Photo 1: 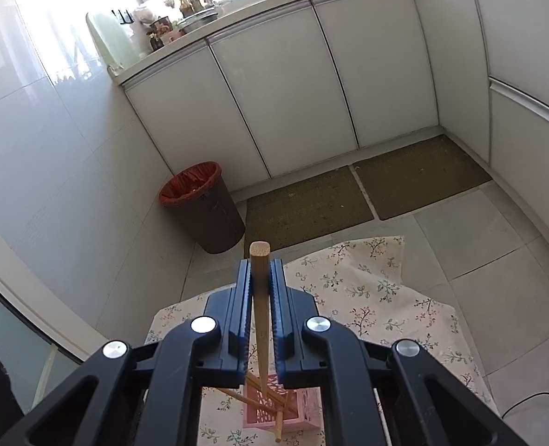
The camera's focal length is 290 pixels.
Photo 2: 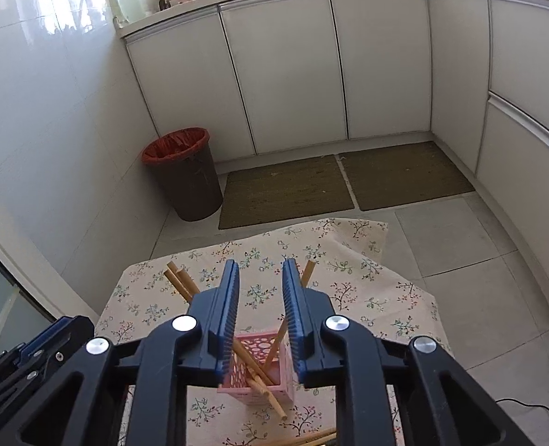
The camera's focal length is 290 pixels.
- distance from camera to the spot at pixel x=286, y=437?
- 299mm
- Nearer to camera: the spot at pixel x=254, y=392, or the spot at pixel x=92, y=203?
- The spot at pixel x=254, y=392
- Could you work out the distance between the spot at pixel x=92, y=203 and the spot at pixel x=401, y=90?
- 1197mm
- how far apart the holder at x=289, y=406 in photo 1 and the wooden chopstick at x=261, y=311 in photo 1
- 275mm
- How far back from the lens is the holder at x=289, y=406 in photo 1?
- 317mm
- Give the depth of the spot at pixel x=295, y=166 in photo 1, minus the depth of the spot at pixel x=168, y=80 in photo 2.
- 246mm
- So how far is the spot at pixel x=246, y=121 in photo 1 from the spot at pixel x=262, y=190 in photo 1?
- 353mm
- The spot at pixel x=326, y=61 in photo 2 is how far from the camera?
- 940mm
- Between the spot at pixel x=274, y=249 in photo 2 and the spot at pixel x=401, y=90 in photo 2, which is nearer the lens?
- The spot at pixel x=274, y=249 in photo 2
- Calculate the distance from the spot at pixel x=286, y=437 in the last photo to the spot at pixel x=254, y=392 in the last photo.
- 104mm
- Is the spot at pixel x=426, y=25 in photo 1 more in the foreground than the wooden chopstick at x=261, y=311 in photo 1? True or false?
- False
